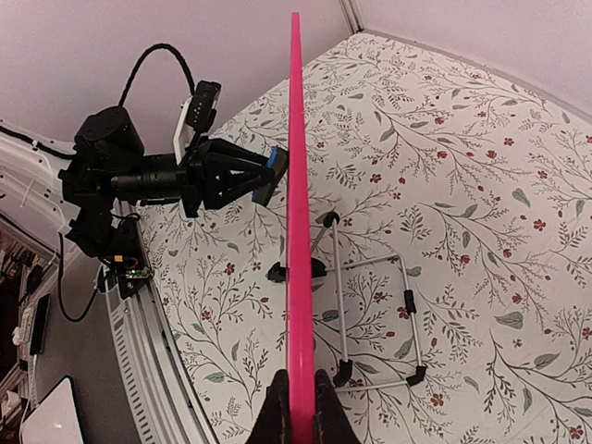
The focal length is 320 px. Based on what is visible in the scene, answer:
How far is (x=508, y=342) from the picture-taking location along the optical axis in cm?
25.9

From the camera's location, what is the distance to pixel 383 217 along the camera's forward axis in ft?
1.313

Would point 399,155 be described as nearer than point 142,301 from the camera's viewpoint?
Yes

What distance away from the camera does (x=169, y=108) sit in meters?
0.649

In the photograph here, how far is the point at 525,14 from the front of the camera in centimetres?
33.6

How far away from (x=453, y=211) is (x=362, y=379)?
0.230 meters

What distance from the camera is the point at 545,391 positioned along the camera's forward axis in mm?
215

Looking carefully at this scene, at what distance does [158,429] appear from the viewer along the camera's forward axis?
13.60 inches

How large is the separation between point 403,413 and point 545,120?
1.508 ft

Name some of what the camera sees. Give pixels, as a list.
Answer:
- thin wire stand (375, 315)

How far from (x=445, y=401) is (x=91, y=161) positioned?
0.468 m

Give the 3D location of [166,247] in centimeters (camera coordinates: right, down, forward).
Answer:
(-23.5, 4.9, 53.4)

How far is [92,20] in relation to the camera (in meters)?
0.447

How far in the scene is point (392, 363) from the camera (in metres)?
0.301

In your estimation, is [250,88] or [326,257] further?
[250,88]

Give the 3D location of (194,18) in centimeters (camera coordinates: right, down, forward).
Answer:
(-22.0, -43.3, 55.5)

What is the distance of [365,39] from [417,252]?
576mm
